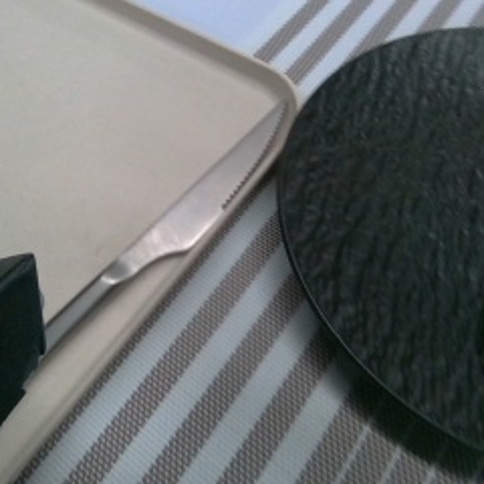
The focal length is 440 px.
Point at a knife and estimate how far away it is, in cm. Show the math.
Location: (180, 226)
Endpoints: (47, 354), (275, 137)
Span in the image = sqrt((275 - 47)^2 + (354 - 137)^2) = 315 px
True span: about 14.4 cm
Depth = focal length * true span / span in the image = 440 * 14.4 / 315 = 20.1 cm
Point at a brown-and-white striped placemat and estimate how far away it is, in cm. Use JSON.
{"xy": [230, 400], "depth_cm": 17.2}
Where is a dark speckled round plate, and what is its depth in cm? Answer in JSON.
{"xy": [462, 156], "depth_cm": 20.5}
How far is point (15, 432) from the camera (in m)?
0.163
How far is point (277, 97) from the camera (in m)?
0.234
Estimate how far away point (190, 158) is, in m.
0.222
